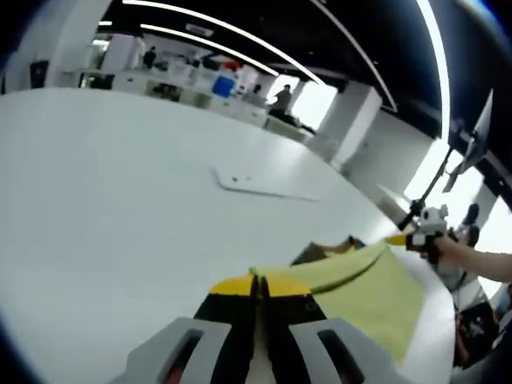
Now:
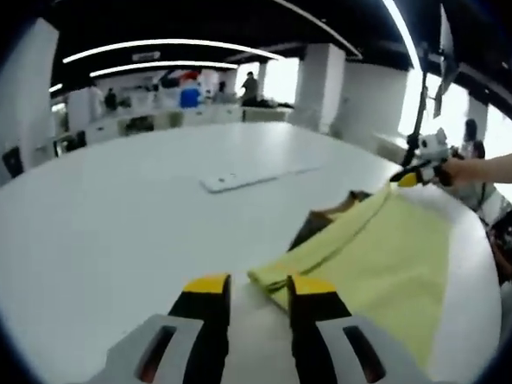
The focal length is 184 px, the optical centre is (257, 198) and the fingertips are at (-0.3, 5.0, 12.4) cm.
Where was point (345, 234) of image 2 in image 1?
[336, 274]
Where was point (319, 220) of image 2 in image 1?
[316, 252]
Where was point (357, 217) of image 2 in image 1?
[350, 262]
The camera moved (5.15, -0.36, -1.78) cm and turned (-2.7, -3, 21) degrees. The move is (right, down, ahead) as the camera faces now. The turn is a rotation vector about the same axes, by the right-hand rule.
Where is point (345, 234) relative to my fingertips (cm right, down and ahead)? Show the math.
Same point in image 1: (336, 274)
Lens distortion: too large to triangulate
Depth by eye ≈ 21.3 cm
Right of the camera ≈ 11.3 cm
Down from the camera ≈ 4.7 cm
Offset = (right, down, depth) - fingertips = (11.3, 4.7, 21.3) - (-0.3, 5.0, 12.4) = (11.6, -0.3, 8.9) cm
Between the fingers? no
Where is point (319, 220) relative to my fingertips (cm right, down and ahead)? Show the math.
Same point in image 1: (316, 252)
Lens distortion: too large to triangulate
Depth by eye ≈ 23.9 cm
Right of the camera ≈ 8.3 cm
Down from the camera ≈ 3.0 cm
Offset = (right, down, depth) - fingertips = (8.3, 3.0, 23.9) - (-0.3, 5.0, 12.4) = (8.6, -2.0, 11.5) cm
Between the fingers? no
